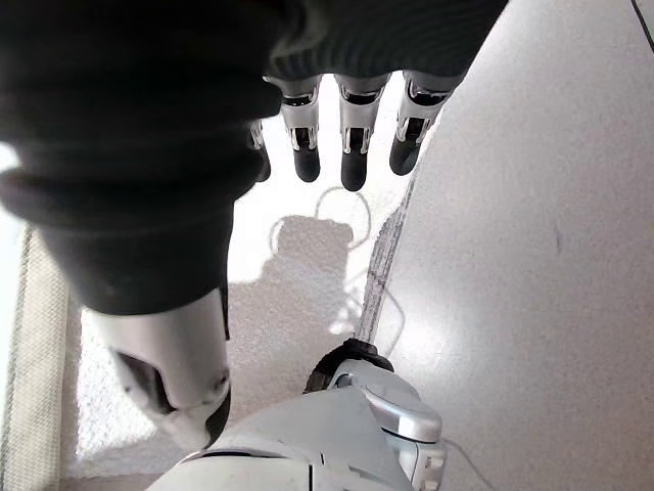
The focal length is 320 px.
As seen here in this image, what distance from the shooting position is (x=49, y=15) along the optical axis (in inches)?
1.49

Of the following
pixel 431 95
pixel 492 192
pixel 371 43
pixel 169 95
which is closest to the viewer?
pixel 169 95

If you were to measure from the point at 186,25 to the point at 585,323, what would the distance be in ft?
2.160

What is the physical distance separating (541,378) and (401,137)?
1.737 feet

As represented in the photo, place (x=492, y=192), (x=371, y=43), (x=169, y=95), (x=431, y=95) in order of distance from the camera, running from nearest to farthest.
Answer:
(x=169, y=95) → (x=371, y=43) → (x=431, y=95) → (x=492, y=192)

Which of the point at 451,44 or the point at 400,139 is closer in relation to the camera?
the point at 451,44

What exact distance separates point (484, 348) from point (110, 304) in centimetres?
55.5

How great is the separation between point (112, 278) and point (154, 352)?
18 millimetres

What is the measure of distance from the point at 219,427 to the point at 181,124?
0.075 meters

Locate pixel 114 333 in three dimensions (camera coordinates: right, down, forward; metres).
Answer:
(-0.039, 0.014, 0.064)

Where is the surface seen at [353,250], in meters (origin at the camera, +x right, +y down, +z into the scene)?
(0.063, -0.017, 0.492)

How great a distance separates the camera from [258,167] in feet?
0.213

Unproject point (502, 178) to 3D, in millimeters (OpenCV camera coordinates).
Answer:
(293, -127, 499)

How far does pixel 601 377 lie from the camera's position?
51.2cm

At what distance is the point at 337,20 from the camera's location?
0.206 feet

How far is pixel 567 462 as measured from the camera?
514 millimetres

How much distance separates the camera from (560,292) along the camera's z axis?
508mm

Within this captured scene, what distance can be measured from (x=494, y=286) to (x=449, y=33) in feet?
1.675

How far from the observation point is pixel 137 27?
0.137ft

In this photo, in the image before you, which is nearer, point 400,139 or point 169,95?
point 169,95

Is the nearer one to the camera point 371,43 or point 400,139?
point 371,43

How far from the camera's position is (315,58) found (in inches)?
2.87

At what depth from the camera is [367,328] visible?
49.8cm
